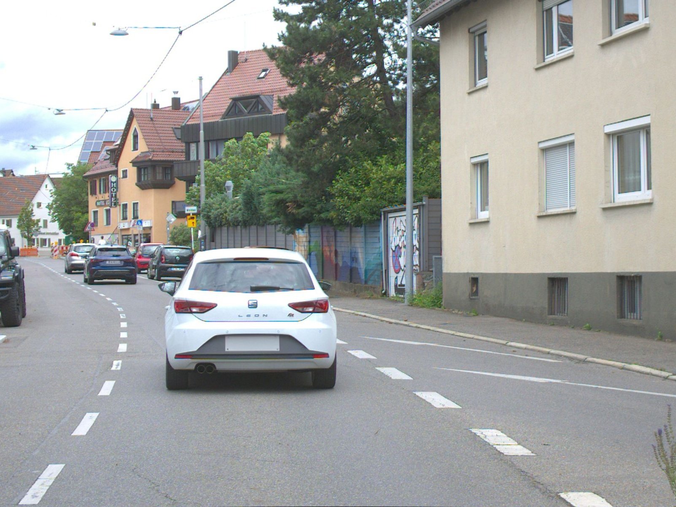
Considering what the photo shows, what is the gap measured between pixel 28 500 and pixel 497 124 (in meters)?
23.2

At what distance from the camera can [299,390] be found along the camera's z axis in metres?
15.0

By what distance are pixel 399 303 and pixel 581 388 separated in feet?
66.8

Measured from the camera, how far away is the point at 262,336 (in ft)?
44.8

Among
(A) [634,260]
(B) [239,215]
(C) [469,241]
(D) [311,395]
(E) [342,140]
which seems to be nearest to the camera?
(D) [311,395]

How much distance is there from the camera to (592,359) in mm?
20407

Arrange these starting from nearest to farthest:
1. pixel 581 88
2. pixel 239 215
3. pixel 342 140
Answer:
pixel 581 88 → pixel 342 140 → pixel 239 215

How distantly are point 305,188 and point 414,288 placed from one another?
723 cm

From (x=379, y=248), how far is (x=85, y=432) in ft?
96.9

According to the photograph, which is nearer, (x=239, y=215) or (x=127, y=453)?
(x=127, y=453)

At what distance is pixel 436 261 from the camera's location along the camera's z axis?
3592 centimetres

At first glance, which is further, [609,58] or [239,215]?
[239,215]

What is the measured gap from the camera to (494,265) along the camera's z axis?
31150 mm

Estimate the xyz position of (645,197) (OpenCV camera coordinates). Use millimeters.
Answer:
(5159, -933, 24346)

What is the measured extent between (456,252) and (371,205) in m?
6.33

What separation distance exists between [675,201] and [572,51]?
5422 mm

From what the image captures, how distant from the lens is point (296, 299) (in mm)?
13797

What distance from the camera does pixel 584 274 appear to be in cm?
2644

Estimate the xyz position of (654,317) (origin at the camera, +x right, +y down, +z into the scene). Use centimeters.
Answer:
(524, 106, 2401)

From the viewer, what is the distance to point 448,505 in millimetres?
8347

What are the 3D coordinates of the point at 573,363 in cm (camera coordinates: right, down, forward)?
(328, 152, 2019)

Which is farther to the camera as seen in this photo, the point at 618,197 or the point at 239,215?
the point at 239,215

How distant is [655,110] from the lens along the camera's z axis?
77.4 ft
